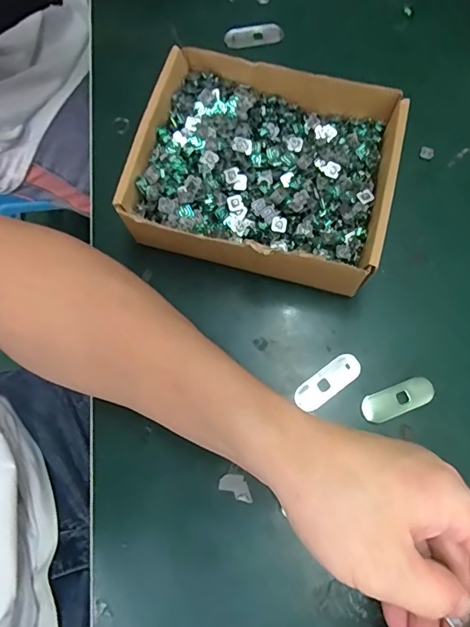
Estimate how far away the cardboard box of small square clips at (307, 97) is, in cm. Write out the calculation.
Edge pixels: (134, 138), (393, 197)
Real span ≈ 18.7 cm
Apparent span = √((393 − 134)² + (197 − 138)²) = 266 px
Focal length ≈ 430 px
Distance = focal length × real span ÷ apparent span = 430 × 18.7 ÷ 266 = 30.2 cm
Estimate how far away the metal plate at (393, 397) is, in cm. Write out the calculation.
Edge pixels: (362, 414), (433, 385)
Real span ≈ 5.0 cm
Apparent span = √((433 − 362)² + (414 − 385)²) = 77 px
Distance = focal length × real span ÷ apparent span = 430 × 5.0 ÷ 77 = 27.9 cm
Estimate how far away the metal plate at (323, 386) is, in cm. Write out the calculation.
Edge pixels: (297, 406), (357, 359)
Real span ≈ 5.0 cm
Apparent span = √((357 − 297)² + (406 − 359)²) = 76 px
Distance = focal length × real span ÷ apparent span = 430 × 5.0 ÷ 76 = 28.3 cm
